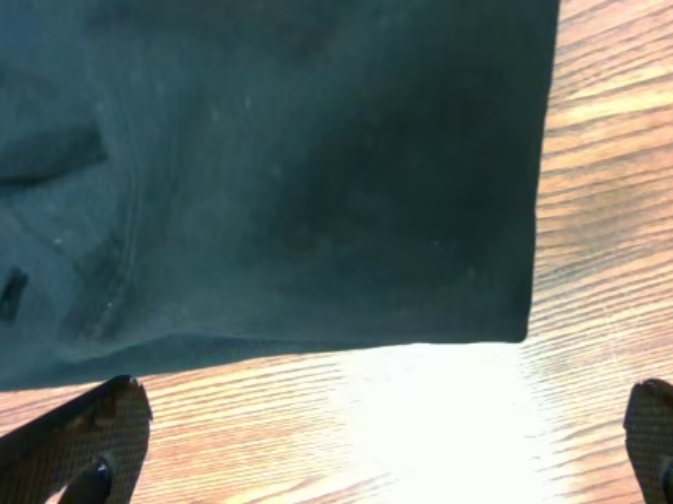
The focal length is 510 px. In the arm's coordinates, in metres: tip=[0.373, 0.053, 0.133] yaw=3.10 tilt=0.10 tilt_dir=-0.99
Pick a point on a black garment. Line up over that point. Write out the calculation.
Black garment: at (213, 158)
Where the gripper would land: (407, 191)
Error right in the image ~ -0.086 m
Error up in the image ~ 0.012 m
Image right, in the arm's axes = (cos(yaw), sin(yaw)) = (cos(3.10), sin(3.10)) = (-0.999, 0.042)
Image up, in the arm's axes = (-sin(yaw), cos(yaw)) = (-0.042, -0.999)
Move = error right * image right + error up * image up = -0.086 * (-0.999, 0.042) + 0.012 * (-0.042, -0.999) = (0.085, -0.016) m
Target = tip + move = (0.373, 0.053) + (0.085, -0.016) = (0.458, 0.037) m
Distance to move = sqrt(0.085**2 + (-0.016)**2) = 0.086 m
Lined up before moving (within 0.02 m)? 0.086 >= 0.02, so no
